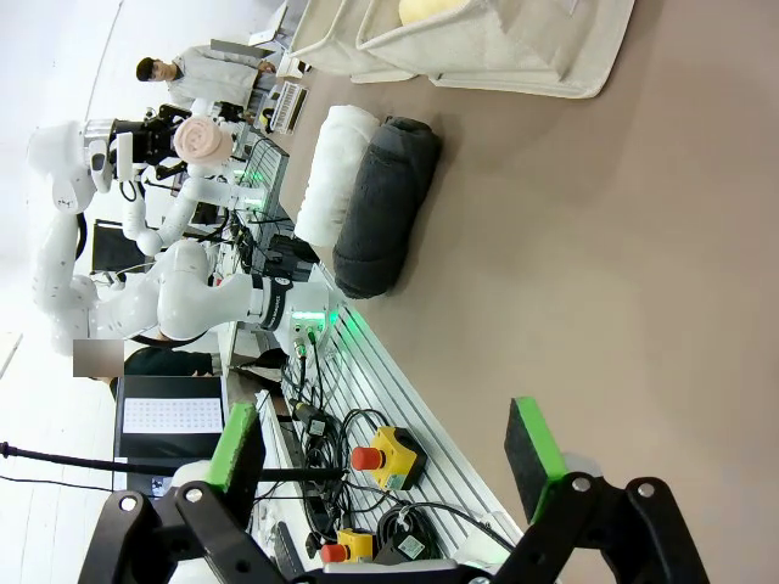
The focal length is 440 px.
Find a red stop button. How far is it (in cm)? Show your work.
Location: (371, 459)
Endpoints: (351, 458), (385, 458)
Size in the image = 385 - 351 = 34 px
Physical size: about 5.1 cm
Depth = focal length * physical size / size in the image = 440 * 5.1 / 34 = 66.0 cm
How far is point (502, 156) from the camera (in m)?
0.392
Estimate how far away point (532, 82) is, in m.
0.343
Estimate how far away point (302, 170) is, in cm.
95.8
